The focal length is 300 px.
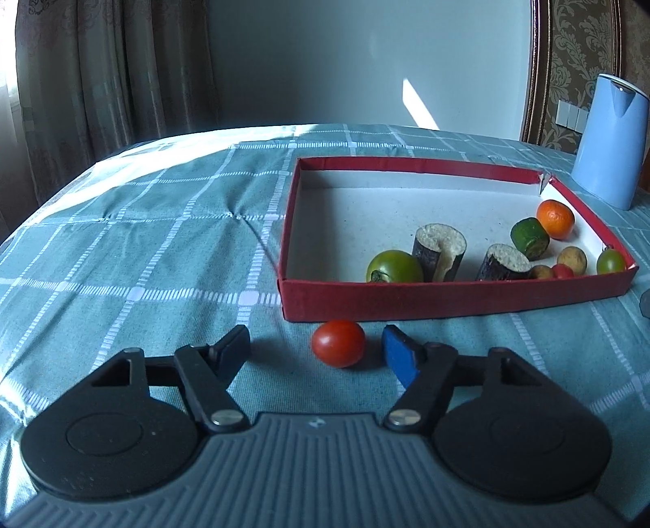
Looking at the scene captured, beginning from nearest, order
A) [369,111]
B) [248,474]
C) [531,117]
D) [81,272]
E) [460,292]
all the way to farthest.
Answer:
[248,474]
[460,292]
[81,272]
[531,117]
[369,111]

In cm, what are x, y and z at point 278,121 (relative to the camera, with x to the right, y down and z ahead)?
(-14.7, -53.3, 109.7)

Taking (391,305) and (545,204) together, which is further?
(545,204)

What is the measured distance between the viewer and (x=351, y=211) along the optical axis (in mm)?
269

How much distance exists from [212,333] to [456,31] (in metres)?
1.100

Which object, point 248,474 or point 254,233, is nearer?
point 248,474

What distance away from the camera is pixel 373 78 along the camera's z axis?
0.911m

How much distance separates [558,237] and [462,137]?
37.4 centimetres

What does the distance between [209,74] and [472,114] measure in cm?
101.6

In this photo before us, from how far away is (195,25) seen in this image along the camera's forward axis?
86.4cm

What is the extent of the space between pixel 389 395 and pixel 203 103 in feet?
4.143

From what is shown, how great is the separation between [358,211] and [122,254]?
0.214 meters

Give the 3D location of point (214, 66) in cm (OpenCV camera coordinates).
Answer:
(-41.5, -77.8, 100.4)

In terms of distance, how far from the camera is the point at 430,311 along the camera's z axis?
0.162 metres

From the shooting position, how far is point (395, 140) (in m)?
0.464

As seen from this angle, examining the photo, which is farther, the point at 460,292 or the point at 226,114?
the point at 226,114

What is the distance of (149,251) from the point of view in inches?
9.01

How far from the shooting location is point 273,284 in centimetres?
19.8

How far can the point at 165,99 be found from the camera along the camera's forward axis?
88.6 centimetres

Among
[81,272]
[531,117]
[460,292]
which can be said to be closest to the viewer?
[460,292]

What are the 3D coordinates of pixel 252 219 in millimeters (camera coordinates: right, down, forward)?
(-57, -35, 266)

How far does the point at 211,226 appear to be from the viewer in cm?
25.6

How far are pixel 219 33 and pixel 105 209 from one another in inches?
41.16
